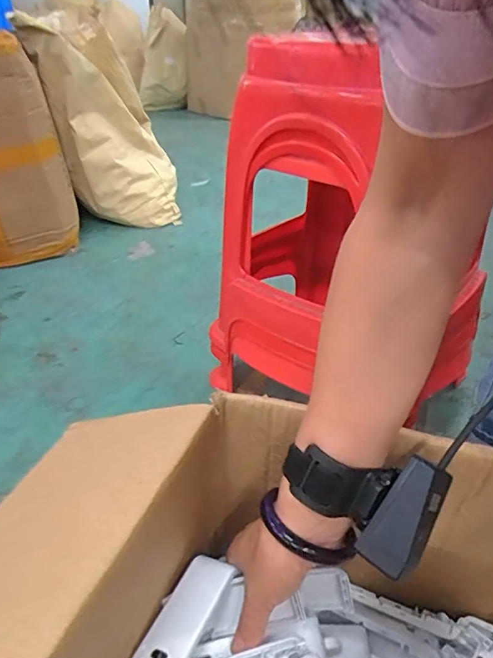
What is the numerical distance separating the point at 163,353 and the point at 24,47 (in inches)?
30.91

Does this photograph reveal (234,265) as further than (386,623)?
Yes

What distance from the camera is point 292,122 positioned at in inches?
22.07

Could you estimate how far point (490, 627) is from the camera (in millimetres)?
404

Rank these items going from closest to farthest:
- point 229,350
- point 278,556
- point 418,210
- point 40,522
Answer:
point 418,210 < point 278,556 < point 40,522 < point 229,350

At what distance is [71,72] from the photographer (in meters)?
1.208

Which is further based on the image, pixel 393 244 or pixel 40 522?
pixel 40 522

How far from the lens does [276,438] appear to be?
0.374 m

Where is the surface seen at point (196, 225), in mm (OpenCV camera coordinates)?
(-153, -321, 1478)

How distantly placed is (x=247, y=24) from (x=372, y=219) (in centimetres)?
251.2

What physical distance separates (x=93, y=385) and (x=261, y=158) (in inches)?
20.64

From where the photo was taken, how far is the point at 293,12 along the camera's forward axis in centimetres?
242.5

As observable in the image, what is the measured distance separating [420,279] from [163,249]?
1142mm

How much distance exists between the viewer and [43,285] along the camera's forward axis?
1210 mm

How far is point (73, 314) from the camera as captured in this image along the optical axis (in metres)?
1.093

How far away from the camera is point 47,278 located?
49.69 inches

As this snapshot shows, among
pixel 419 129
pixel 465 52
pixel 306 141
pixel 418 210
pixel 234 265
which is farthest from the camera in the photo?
pixel 234 265

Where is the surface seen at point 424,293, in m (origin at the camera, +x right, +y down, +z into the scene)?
(0.103, -0.021, 0.270)

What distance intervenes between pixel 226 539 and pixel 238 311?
1.141 feet

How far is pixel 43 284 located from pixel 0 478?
624 millimetres

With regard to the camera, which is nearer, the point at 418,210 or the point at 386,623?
the point at 418,210

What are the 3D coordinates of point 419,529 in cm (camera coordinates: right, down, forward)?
(10.1, 11.8, 27.2)

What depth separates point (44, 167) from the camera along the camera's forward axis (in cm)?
118.0
